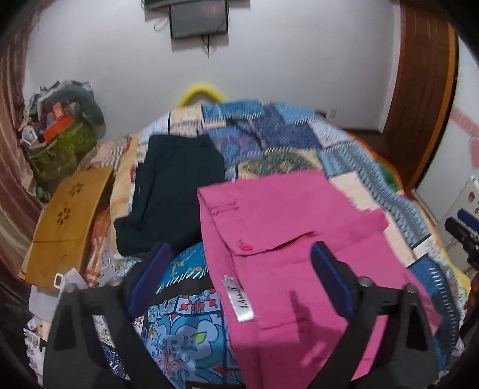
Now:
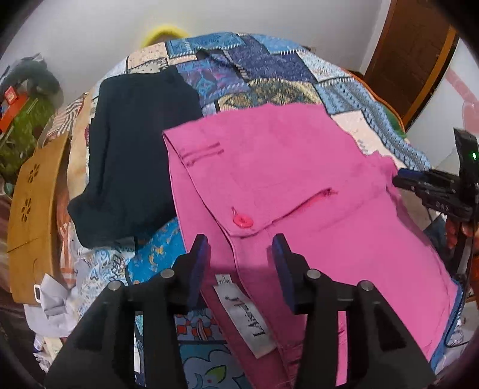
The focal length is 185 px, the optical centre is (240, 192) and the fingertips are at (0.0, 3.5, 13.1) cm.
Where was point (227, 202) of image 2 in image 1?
[237, 236]
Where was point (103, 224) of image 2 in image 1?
[141, 241]
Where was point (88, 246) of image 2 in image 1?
[123, 254]
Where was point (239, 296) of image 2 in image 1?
[236, 287]
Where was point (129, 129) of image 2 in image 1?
[170, 179]
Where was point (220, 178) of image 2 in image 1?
[234, 223]
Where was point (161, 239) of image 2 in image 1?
[183, 256]
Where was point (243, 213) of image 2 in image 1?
[247, 243]
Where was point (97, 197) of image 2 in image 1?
[139, 221]
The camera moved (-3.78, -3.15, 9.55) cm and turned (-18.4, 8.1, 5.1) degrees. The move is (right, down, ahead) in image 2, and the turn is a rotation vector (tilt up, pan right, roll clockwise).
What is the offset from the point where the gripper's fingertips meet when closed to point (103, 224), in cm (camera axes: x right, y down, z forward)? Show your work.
Same point in image 1: (141, 241)
Lens distortion: too large to triangulate
Depth by eye ~ 20.4 cm
Right of the camera ~ -19.3 cm
Down from the camera ~ 4.4 cm
From the fingertips = (right, down, depth) - fingertips = (-19.3, 4.4, 20.4) - (0.0, 3.5, 13.1) = (-19.3, 0.9, 7.3) cm
Is that point where the fingertips would close? no
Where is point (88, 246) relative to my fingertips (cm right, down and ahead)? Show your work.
Same point in image 1: (123, 254)
Lens distortion: too large to triangulate
Depth by eye ~ 20.5 cm
Right of the camera ~ -23.8 cm
Down from the camera ~ 8.4 cm
From the fingertips = (right, down, depth) - fingertips = (-23.8, 8.4, 20.5) - (0.0, 3.5, 13.1) = (-23.8, 4.9, 7.4) cm
Is that point where the fingertips would close? no
